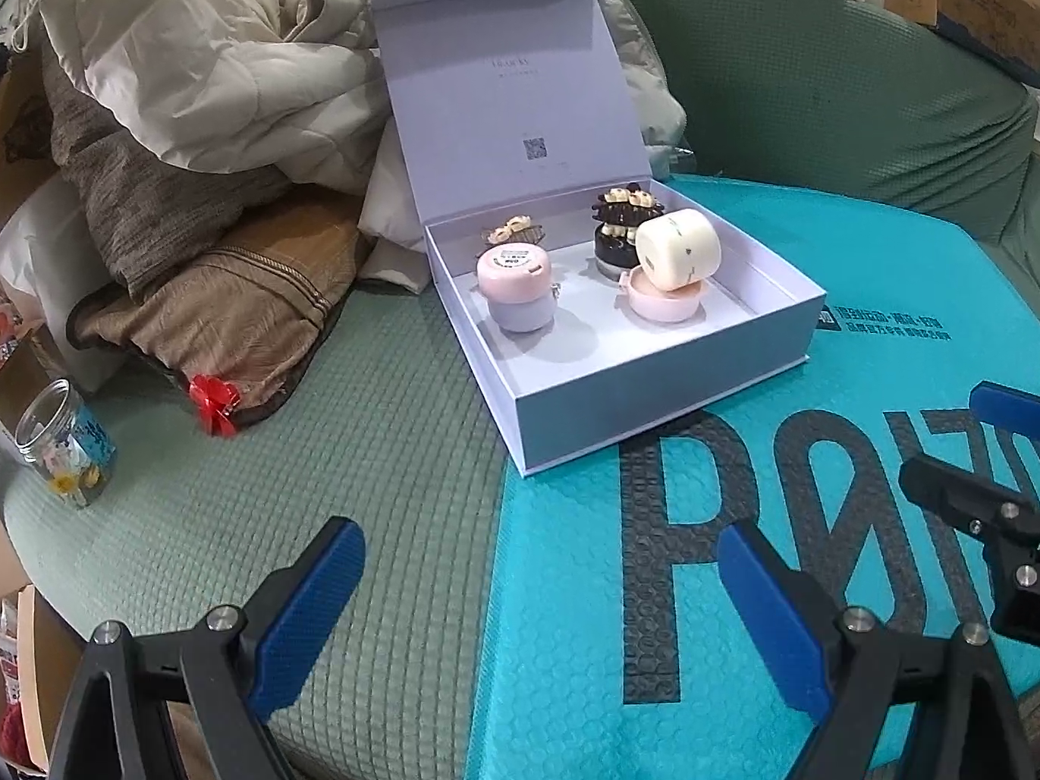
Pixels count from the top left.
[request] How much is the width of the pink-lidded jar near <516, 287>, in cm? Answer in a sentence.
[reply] The pink-lidded jar near <516, 287> is roughly 4.8cm across.
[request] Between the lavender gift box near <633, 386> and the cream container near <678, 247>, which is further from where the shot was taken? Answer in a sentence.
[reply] In terms of distance to the camera, between the cream container near <678, 247> and the lavender gift box near <633, 386> the larger belongs to the cream container.
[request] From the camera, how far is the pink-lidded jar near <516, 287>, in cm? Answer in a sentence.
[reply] The pink-lidded jar near <516, 287> has a depth from the camera of 29.0cm.
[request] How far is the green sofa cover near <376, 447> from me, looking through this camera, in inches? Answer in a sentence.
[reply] The green sofa cover near <376, 447> sits 11.0in from the camera.
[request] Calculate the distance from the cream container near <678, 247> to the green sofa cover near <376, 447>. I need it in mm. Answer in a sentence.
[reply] The actual distance between the cream container near <678, 247> and the green sofa cover near <376, 447> is close to 236mm.
